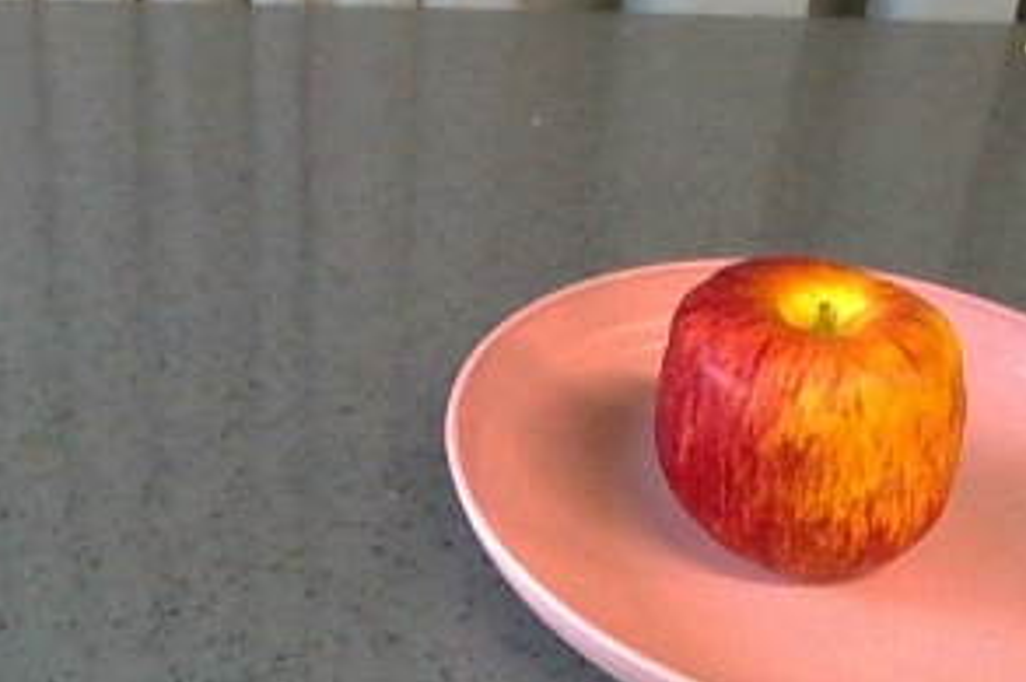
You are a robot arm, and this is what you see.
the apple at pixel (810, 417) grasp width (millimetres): 67
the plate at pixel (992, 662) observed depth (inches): 12.2
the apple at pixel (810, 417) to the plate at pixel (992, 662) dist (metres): 0.073
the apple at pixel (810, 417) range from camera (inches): 11.7
